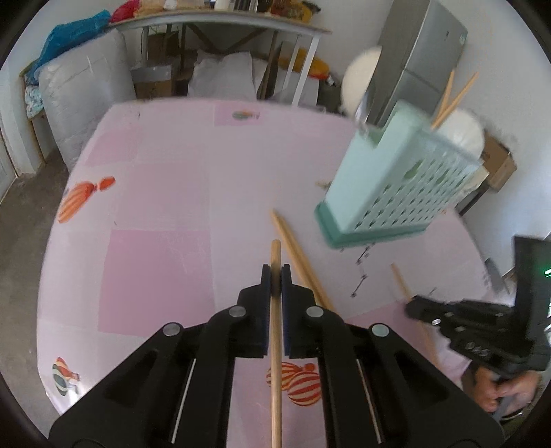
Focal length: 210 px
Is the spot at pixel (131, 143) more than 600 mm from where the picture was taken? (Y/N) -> N.
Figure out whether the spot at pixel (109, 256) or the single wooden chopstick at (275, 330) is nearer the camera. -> single wooden chopstick at (275, 330)
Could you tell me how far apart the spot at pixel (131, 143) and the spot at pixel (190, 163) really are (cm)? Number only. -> 10.9
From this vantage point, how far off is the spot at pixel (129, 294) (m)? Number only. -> 0.126
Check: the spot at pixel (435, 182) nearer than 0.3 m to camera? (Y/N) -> Y.
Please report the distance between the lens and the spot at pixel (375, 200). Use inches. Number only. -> 6.4
